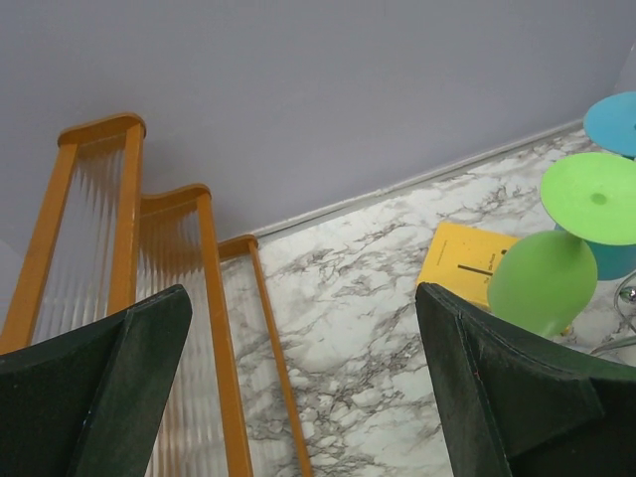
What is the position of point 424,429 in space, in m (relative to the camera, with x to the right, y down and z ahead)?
(0.129, 0.232, 0.483)

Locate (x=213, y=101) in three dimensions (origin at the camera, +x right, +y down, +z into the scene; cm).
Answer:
(-15.8, -20.7, 56.6)

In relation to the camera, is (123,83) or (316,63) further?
(316,63)

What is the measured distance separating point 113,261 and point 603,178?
0.387 meters

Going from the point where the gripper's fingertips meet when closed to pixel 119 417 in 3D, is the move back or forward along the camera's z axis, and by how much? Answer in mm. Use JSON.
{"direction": "back", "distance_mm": 53}

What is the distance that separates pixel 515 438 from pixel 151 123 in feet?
1.951

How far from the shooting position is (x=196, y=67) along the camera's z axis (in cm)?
52.5

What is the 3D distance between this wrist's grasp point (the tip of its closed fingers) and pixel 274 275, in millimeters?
537

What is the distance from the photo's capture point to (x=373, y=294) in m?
0.626

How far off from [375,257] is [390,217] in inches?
4.00

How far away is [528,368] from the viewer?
7.1 centimetres

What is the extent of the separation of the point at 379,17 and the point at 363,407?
21.66 inches

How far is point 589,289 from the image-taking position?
0.310 m

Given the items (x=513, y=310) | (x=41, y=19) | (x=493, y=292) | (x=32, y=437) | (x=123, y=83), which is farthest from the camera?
(x=123, y=83)

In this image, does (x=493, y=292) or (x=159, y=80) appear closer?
(x=493, y=292)

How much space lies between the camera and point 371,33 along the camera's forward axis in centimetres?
57.6

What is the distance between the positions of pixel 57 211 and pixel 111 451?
391mm

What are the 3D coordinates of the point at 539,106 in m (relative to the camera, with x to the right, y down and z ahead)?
(0.449, -0.283, 0.797)

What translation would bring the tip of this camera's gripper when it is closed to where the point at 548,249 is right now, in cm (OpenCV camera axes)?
(18.8, -1.4, 16.0)

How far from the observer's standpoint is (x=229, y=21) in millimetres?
502

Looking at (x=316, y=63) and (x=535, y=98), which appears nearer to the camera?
(x=316, y=63)

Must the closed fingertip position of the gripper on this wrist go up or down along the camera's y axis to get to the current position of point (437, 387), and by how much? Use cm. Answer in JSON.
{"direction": "down", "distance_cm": 2.8}

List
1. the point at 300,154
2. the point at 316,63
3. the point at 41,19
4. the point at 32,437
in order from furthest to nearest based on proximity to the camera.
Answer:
the point at 300,154 > the point at 316,63 > the point at 41,19 > the point at 32,437

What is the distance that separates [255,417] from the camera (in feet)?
1.711

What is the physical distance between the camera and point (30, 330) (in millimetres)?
307

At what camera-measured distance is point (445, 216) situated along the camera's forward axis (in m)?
0.715

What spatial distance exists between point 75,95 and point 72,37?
0.236ft
